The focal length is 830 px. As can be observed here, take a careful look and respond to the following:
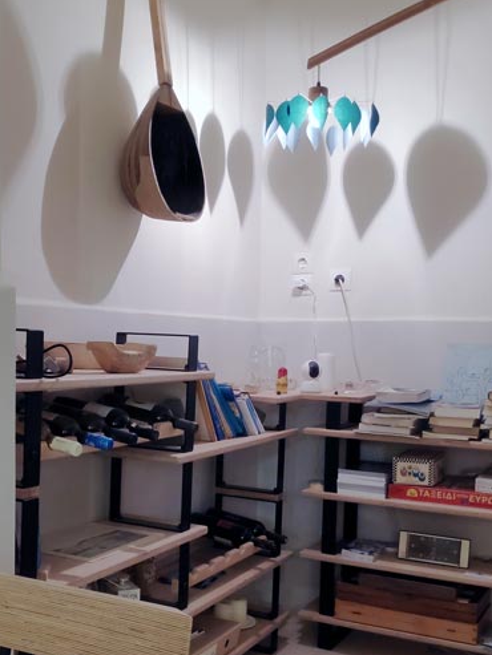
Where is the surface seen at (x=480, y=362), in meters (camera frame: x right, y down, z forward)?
(0.93, 0.15, 3.42)

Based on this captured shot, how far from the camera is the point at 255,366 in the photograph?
3766 mm

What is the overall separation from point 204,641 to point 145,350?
1.08 metres

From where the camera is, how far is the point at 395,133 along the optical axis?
3.63 m

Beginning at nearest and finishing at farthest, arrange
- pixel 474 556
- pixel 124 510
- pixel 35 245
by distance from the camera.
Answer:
pixel 35 245 → pixel 124 510 → pixel 474 556

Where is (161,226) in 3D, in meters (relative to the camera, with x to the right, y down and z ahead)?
(-0.31, -0.36, 3.06)

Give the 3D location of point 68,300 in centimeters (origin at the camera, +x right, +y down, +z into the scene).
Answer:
(-55, -8, 256)

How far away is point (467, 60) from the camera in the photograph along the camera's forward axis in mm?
3527

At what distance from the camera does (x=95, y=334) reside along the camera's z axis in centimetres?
268

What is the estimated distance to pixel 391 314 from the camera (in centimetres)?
363

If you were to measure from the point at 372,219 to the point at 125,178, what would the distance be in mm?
1262

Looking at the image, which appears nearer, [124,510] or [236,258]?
[124,510]

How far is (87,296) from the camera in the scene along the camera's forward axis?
2.65 meters

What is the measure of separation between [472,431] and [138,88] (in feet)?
5.56

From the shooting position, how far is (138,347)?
2.37 metres

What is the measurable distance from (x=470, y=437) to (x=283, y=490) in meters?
0.90

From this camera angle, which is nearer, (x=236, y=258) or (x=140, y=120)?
(x=140, y=120)

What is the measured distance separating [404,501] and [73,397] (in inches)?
55.1

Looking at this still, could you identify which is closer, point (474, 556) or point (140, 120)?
point (140, 120)

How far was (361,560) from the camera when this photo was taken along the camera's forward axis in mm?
3245

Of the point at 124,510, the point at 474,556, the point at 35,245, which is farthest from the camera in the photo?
the point at 474,556

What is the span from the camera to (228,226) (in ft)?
11.7

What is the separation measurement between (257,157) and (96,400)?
1624 millimetres
